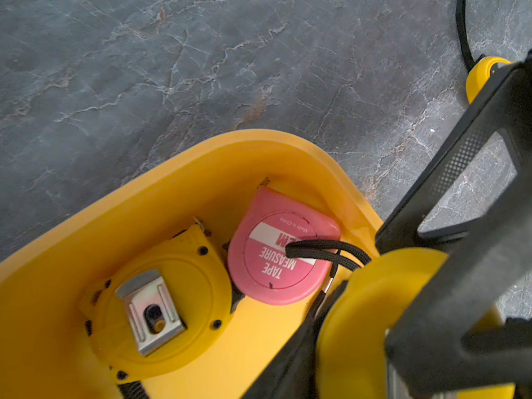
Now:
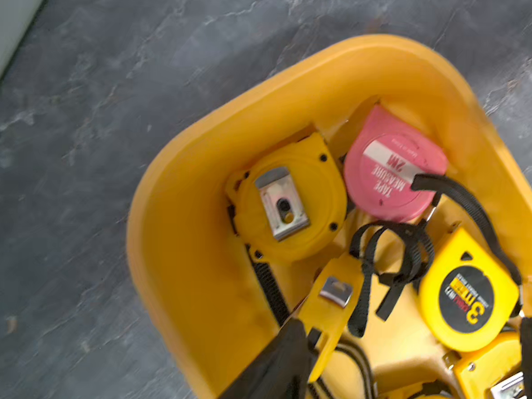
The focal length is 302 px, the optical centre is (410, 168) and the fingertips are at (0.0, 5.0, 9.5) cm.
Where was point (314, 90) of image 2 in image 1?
[186, 184]
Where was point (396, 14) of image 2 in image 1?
[281, 94]
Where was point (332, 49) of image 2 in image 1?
[200, 147]
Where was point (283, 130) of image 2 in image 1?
[154, 226]
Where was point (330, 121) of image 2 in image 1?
[213, 207]
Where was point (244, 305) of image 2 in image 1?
out of view
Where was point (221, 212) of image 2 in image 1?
[75, 330]
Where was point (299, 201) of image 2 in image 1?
[171, 305]
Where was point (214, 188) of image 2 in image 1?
[65, 304]
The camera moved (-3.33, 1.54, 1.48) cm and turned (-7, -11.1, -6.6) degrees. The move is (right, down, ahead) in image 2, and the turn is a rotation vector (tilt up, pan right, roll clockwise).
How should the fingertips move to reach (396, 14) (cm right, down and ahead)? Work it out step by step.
In image 1: (281, 94)
Lens distortion: small
Corrected for the turn = (281, 94) rotated by (7, 11.1, 6.6) degrees = (353, 48)
Disparity in x = 353 - 396 = -43 px
Pixels from centre = 353 - 410 = -57 px
Depth = (focal length * move right - pixels from centre * move ahead) / disparity = (302 * (-3.33) - (-57) * 1.48) / (-43) = (-1005.66 - (-84.36)) / (-43) = -921.3 / (-43) = 21.4 cm
Right of the camera: about -1.0 cm
Down from the camera: about -10.3 cm
From the fingertips = (right, down, depth) - fingertips = (-1.0, -10.3, 21.4) - (0.0, 5.0, 9.5) = (-1.0, -15.3, 11.9) cm
Would closing now pinch that exact spot? no
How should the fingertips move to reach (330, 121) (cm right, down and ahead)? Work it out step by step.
In image 1: (213, 207)
Lens distortion: small
Corrected for the turn = (213, 207) rotated by (7, 11.1, 6.6) degrees = (288, 150)
Disparity in x = 288 - 330 = -42 px
Pixels from centre = 288 - 410 = -122 px
Depth = (focal length * move right - pixels from centre * move ahead) / disparity = (302 * (-3.33) - (-122) * 1.48) / (-42) = (-1005.66 - (-180.56)) / (-42) = -825.1 / (-42) = 19.6 cm
Right of the camera: about -5.2 cm
Down from the camera: about -2.9 cm
From the fingertips = (right, down, depth) - fingertips = (-5.2, -2.9, 19.6) - (0.0, 5.0, 9.5) = (-5.2, -7.9, 10.1) cm
Would closing now pinch that exact spot? no
